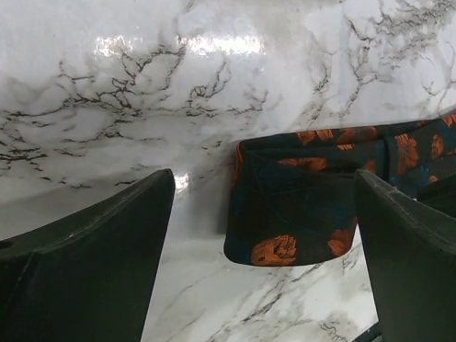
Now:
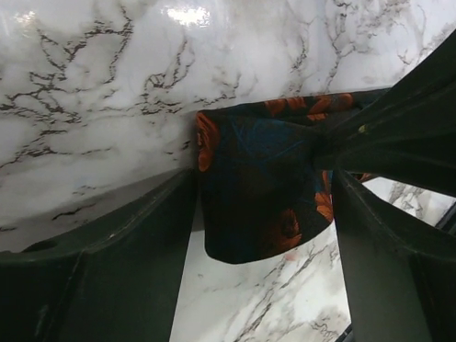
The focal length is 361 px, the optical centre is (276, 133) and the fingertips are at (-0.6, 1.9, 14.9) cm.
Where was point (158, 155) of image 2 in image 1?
[195, 149]
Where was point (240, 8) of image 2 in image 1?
[271, 39]
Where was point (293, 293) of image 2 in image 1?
[304, 289]
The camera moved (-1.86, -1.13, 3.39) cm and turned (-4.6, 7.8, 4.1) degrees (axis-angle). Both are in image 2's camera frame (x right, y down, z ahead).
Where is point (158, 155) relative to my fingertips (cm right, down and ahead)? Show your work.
In image 1: (195, 149)
Lens distortion: small
Corrected for the turn = (195, 149) rotated by (4.6, -7.8, -4.1) degrees = (142, 128)
Shift in y = 128 - 155 = -27 px
Pixels from centre = 128 - 133 = -5 px
Depth = (focal length * move down - pixels from centre * move ahead) / shift = (361 * (-1.13) - (-5) * 3.39) / (-27) = (-407.93 - (-16.95)) / (-27) = -390.98 / (-27) = 14.5 cm
Right of the camera = (x - centre x) * depth / focal length = (158 - 276) * 14.5 / 361 = -4.7 cm
Down from the camera = (y - centre y) * depth / focal length = (155 - 133) * 14.5 / 361 = 0.9 cm
From the fingertips = (right, down, depth) - fingertips = (-4.7, 0.9, 14.5) - (-0.6, 1.9, 14.9) = (-4.1, -1.0, -0.4) cm
Between the fingers? maybe
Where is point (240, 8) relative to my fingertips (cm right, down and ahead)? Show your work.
In image 1: (271, 39)
Lens distortion: small
Corrected for the turn = (271, 39) rotated by (4.6, -7.8, -4.1) degrees = (213, 8)
Shift in x = 213 - 240 = -27 px
Pixels from centre = 213 - 276 = -63 px
Depth = (focal length * move right - pixels from centre * move ahead) / shift = (361 * (-1.86) - (-63) * 3.39) / (-27) = (-671.46 - (-213.57)) / (-27) = -457.89 / (-27) = 17.0 cm
Right of the camera = (x - centre x) * depth / focal length = (240 - 276) * 17.0 / 361 = -1.7 cm
Down from the camera = (y - centre y) * depth / focal length = (8 - 133) * 17.0 / 361 = -5.9 cm
From the fingertips = (right, down, depth) - fingertips = (-1.7, -5.9, 17.0) - (-0.6, 1.9, 14.9) = (-1.1, -7.8, 2.1) cm
Between the fingers? no
